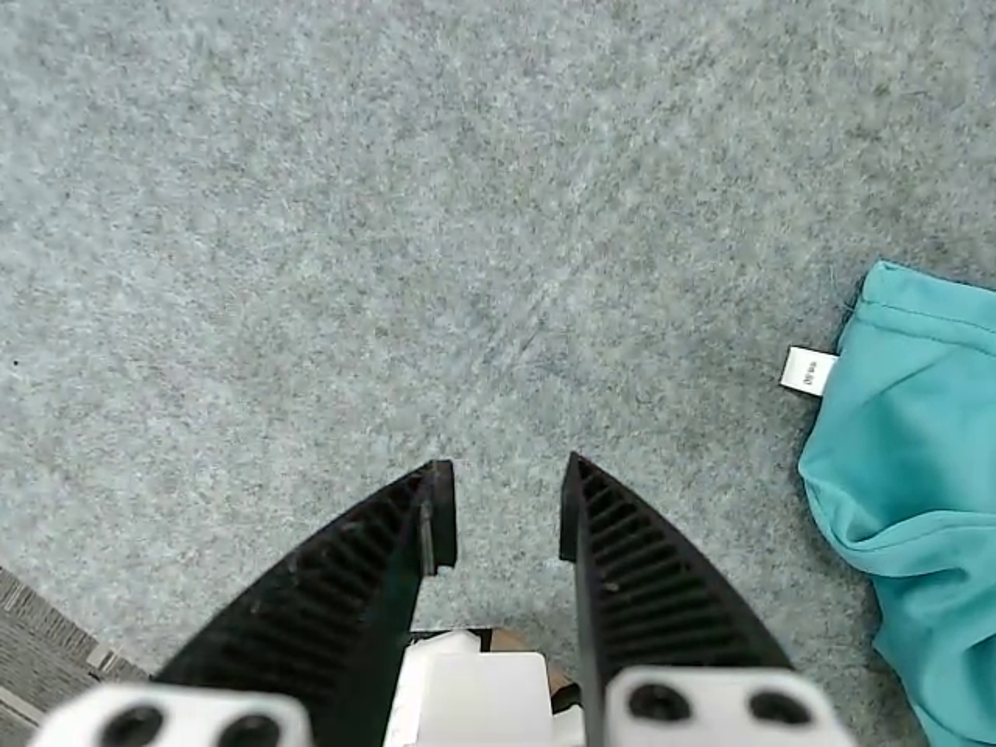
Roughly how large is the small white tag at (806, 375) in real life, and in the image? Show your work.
True size ≈ 1.4 cm
Opposite edges: (802, 391), (813, 350)
Apparent size = √((813 − 802)² + (391 − 350)²) = 42 px
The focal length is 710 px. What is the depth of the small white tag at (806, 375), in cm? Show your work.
Distance from the camera = focal length × true size ÷ apparent size = 710 × 1.4 ÷ 42 = 23.7 cm
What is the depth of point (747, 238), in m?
0.235
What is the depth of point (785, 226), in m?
0.234
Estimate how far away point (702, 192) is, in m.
0.232
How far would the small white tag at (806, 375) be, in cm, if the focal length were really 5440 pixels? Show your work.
Distance from the camera = focal length × true size ÷ apparent size = 5440 × 1.4 ÷ 42 = 181.3 cm
